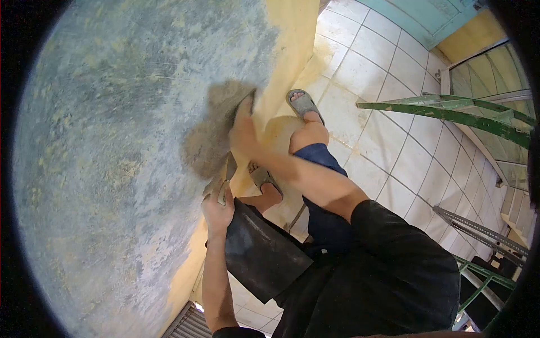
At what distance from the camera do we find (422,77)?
78.3 centimetres

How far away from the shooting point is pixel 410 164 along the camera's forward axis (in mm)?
890

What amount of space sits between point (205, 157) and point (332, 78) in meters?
0.867

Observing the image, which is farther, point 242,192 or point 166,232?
point 242,192

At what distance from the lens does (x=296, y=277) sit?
15.76 inches

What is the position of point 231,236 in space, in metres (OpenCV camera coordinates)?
(-0.129, 0.190, 0.455)

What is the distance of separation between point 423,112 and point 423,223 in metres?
0.962

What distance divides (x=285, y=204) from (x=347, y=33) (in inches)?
48.40

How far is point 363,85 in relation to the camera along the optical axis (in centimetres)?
87.1

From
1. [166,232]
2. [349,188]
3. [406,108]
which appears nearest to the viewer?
[349,188]

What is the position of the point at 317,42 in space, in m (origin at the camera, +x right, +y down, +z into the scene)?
(0.265, -0.833, 0.894)

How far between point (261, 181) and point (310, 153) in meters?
0.528

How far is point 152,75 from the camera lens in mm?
148

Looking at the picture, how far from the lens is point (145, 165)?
219mm

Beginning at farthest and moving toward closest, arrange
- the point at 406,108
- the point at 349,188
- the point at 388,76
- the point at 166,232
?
the point at 388,76
the point at 406,108
the point at 166,232
the point at 349,188

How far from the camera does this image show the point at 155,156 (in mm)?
234

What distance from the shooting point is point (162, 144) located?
23.9 centimetres

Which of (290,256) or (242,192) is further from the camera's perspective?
(242,192)

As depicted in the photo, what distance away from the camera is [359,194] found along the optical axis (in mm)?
330

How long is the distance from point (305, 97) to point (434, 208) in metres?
1.260

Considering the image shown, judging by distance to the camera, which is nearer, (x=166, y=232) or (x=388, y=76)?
(x=166, y=232)

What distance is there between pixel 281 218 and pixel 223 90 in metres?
0.843

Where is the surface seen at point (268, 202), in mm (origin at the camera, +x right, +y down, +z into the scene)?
(-40, 162, 839)
